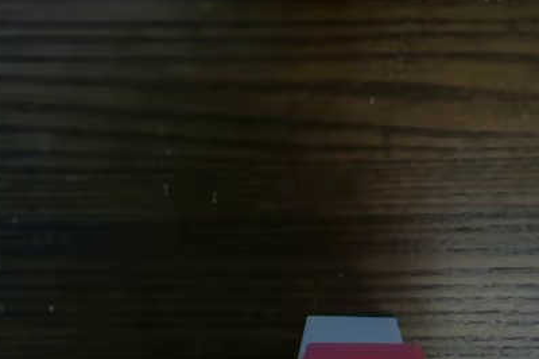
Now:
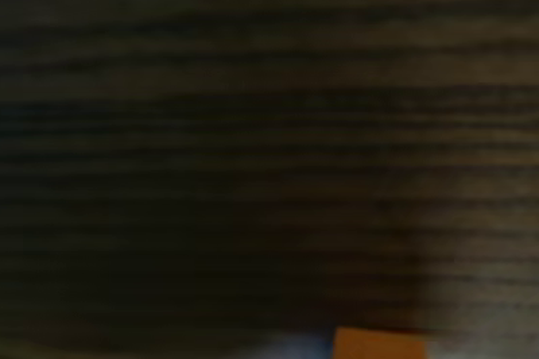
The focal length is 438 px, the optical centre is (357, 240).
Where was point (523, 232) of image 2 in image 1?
out of view
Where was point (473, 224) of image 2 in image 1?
out of view
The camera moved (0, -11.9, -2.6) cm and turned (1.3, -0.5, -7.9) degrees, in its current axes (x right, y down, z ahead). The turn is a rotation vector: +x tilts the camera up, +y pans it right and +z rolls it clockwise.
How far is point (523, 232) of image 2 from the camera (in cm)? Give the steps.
Match in image 1: out of view, so can't triangulate
Estimated depth ≈ 13.0 cm
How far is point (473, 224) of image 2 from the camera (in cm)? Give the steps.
Match in image 1: out of view, so can't triangulate
Estimated depth ≈ 13.0 cm
